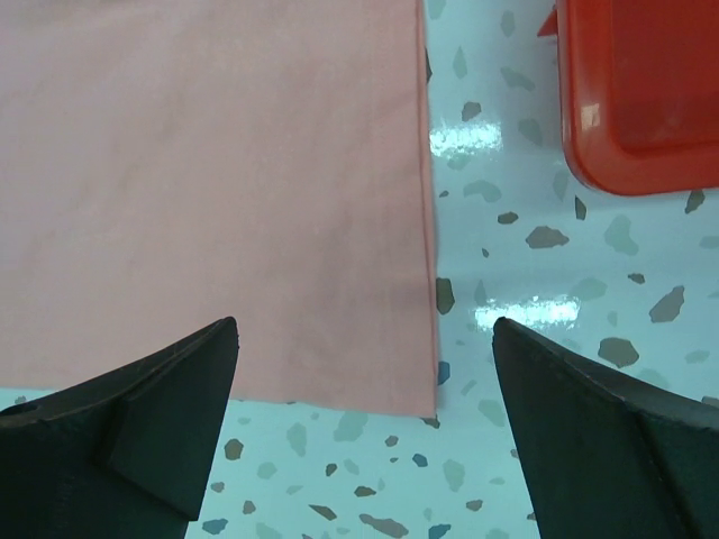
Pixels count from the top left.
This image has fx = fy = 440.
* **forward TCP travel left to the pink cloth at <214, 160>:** 5 inches
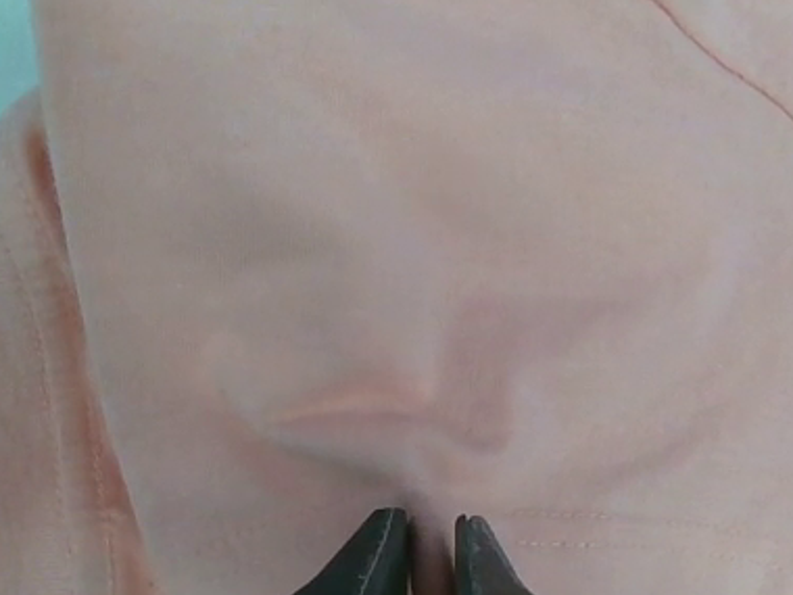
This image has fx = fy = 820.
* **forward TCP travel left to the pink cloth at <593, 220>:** 3 inches
